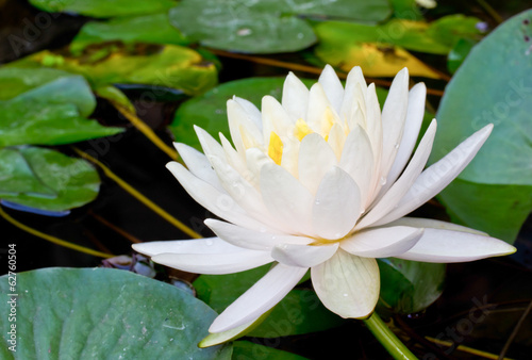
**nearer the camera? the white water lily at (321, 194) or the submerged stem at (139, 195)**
The white water lily sits closer.

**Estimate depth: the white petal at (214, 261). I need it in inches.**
About 9.5 in from the camera.

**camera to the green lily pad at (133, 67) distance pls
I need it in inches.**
Its depth is about 17.0 in.

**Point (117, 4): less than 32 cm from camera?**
Nope

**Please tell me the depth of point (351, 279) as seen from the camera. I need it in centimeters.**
Close to 23.3 cm.

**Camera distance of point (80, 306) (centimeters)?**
Estimated at 25.5 cm.

